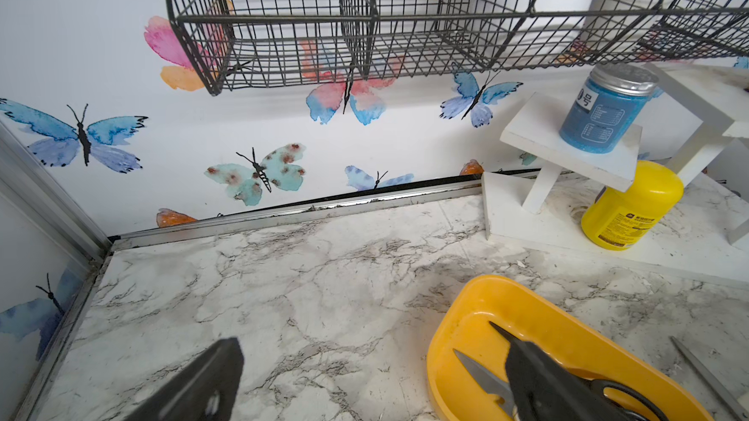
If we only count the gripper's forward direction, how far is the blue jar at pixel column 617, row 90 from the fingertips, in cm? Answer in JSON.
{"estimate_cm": 26.2}
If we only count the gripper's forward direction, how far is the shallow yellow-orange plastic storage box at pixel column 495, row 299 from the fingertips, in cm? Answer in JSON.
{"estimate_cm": 20.0}
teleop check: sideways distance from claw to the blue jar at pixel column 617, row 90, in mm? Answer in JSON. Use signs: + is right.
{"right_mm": 266}
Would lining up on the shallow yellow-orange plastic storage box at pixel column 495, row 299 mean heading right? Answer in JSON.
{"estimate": true}
